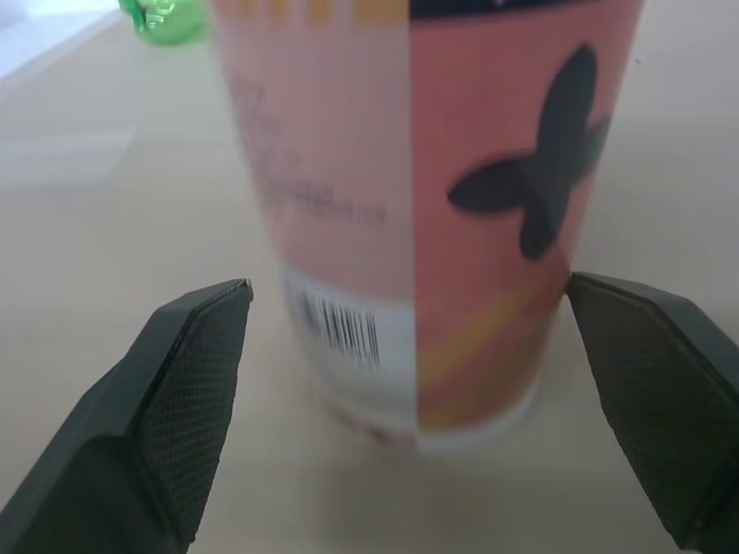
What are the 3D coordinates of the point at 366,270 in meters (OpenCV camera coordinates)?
(-0.001, -0.001, 0.069)

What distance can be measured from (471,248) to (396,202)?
0.013 meters

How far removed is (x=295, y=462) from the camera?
0.095m

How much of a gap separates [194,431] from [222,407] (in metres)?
0.010

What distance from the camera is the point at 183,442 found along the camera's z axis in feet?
0.216

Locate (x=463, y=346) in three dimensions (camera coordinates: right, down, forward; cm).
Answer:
(1.6, 1.2, 7.8)

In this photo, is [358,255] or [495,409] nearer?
[358,255]

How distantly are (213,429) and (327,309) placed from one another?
1.08 inches

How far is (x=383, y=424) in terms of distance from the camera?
0.098 metres

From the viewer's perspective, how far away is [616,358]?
81 millimetres

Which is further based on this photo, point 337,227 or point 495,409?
point 495,409

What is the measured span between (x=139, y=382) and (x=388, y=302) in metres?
0.037

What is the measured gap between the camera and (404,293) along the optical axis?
7.0cm

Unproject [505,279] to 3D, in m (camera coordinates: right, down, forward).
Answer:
(0.021, 0.001, 0.071)

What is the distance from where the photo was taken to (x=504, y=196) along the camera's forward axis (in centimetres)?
6.1

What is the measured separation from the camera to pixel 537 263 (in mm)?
71

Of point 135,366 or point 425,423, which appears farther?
point 425,423

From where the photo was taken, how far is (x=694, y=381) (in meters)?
0.062

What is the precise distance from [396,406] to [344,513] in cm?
2.3

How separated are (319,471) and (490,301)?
53mm

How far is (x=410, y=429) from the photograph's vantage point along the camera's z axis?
0.097 metres
